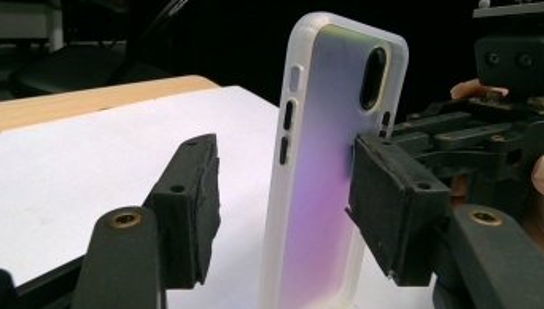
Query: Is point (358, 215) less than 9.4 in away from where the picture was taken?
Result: Yes
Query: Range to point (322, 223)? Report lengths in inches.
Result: 6.8 in
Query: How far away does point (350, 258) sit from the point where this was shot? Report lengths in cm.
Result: 19.6 cm
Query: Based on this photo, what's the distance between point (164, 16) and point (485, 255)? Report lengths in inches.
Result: 31.6 in
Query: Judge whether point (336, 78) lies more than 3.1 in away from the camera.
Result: Yes
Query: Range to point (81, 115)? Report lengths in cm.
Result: 42.4 cm
